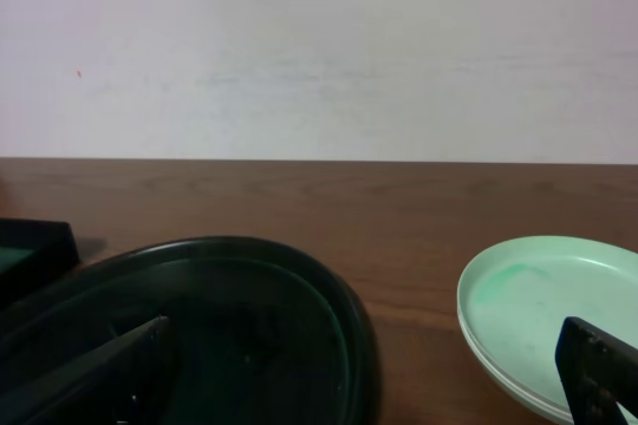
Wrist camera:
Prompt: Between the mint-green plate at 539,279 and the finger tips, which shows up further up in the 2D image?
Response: the mint-green plate at 539,279

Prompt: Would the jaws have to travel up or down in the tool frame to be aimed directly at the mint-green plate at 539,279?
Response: down

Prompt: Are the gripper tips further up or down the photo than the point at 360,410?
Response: up

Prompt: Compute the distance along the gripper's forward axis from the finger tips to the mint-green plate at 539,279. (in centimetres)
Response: about 21 centimetres

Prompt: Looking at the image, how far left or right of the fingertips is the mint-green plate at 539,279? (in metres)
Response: 0.16 metres right

